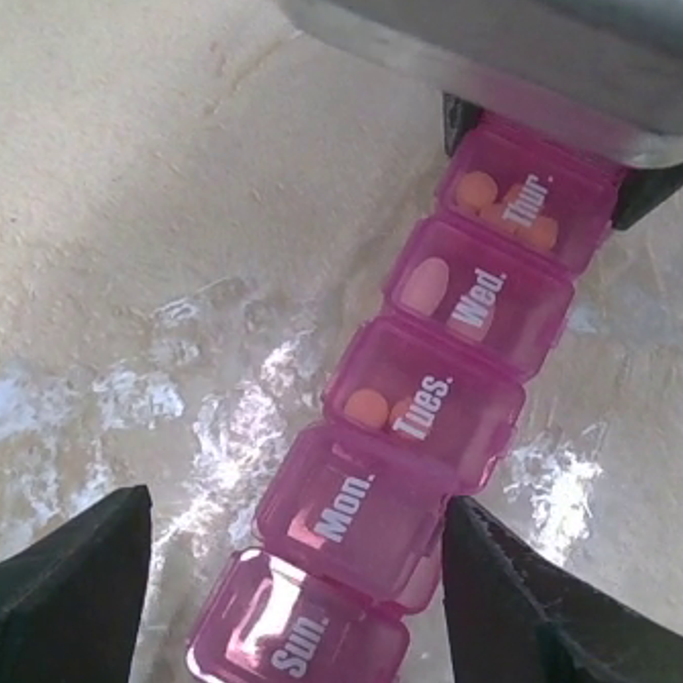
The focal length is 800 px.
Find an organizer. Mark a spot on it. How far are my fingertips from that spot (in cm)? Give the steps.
Where the fingertips would meet: pixel (293, 519), depth ≈ 14.8 cm
Organizer: pixel (298, 635), depth ≈ 15.5 cm
Ahead = object depth - fingertip depth = 15.5 - 14.8 = 0.7 cm
Right of the fingertips ≈ 0.1 cm
Down from the fingertips ≈ 2.4 cm
Total distance = sqrt(ahead^2 + right^2 + down^2) = sqrt(0.7^2 + 0.1^2 + 2.4^2) = 2.5 cm
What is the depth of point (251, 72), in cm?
21.8
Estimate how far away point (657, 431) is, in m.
0.197
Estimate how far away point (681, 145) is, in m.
0.060
